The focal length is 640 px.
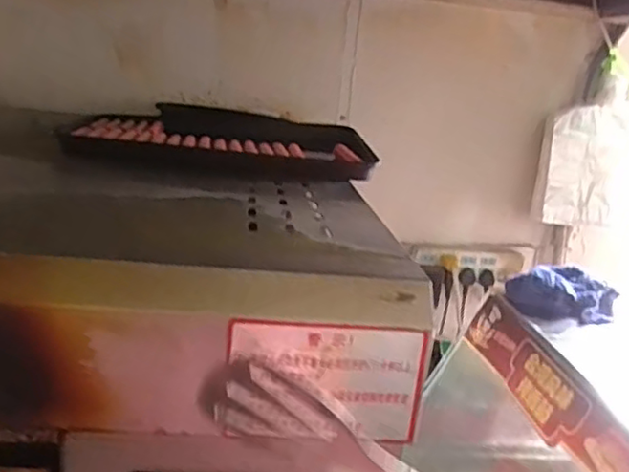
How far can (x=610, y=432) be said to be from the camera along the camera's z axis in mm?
613

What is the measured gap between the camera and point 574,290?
878mm

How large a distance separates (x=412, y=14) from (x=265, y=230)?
860 millimetres

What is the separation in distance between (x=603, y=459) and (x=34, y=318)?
51.1 centimetres

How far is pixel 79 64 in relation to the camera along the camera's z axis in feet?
4.152

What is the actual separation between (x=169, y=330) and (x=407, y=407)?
0.168 meters

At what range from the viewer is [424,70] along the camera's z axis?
1.271 metres

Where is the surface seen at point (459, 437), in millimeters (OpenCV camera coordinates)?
(238, 331, 1051)

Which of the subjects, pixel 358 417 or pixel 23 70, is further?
pixel 23 70

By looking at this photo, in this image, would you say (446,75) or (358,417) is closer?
(358,417)

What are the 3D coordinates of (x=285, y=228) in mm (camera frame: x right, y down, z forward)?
(-24, -6, 530)

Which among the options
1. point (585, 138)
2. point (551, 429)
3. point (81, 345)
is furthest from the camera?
point (585, 138)

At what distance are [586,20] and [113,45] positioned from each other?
91.7 centimetres

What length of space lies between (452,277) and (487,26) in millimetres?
498

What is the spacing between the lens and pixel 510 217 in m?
1.332

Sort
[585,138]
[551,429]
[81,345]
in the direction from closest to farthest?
[81,345] → [551,429] → [585,138]

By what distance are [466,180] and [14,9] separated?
954 mm

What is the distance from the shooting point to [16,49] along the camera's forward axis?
1.256 meters

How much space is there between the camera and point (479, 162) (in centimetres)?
130.4

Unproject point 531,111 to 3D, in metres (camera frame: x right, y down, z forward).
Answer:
(0.434, -0.249, 1.275)

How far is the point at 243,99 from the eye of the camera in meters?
1.290

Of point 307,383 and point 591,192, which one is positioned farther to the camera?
point 591,192

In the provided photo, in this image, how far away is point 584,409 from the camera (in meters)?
0.649
